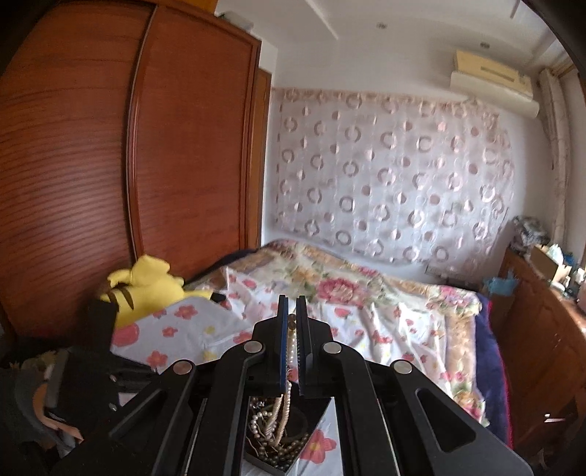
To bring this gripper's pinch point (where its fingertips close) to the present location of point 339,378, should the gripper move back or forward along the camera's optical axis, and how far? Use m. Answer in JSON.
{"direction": "back", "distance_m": 0.061}

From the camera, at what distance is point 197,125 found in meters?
0.874

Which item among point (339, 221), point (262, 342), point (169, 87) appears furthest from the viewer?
point (339, 221)

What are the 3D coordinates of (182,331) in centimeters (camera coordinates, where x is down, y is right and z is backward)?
(17.5, -22.8, -40.5)

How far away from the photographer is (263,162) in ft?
7.191

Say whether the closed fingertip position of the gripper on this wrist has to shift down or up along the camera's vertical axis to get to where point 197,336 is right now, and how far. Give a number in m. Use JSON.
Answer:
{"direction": "down", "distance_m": 0.143}

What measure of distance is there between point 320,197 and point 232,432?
2.106 metres

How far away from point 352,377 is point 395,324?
91.0 cm

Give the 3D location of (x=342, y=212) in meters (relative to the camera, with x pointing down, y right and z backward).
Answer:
(-0.312, 0.461, -2.007)

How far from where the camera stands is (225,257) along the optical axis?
128.2cm

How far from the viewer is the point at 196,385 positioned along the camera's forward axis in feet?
0.202

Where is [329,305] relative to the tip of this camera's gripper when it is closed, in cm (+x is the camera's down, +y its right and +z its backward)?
(22.3, 16.2, -82.9)

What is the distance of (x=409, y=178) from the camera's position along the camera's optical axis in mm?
1623

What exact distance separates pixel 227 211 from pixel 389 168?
134.0 centimetres

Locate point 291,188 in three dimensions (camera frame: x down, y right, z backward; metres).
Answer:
(-0.577, -0.009, -2.183)

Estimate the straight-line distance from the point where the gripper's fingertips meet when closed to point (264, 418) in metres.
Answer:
0.222

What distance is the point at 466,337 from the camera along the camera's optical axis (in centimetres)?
71.5

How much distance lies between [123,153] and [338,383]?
3.163 feet

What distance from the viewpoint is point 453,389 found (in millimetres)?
486

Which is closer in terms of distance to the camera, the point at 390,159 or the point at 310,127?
the point at 390,159

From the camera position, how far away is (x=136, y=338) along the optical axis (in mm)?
355

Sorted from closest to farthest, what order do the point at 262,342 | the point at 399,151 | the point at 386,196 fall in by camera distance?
the point at 262,342
the point at 399,151
the point at 386,196

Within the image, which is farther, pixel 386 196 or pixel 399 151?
pixel 386 196

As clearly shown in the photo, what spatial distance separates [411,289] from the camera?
1.095 metres

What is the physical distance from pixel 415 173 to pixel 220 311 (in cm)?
178.1

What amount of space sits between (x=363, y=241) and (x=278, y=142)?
4.182 feet

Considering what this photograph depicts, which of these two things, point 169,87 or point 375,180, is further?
point 375,180
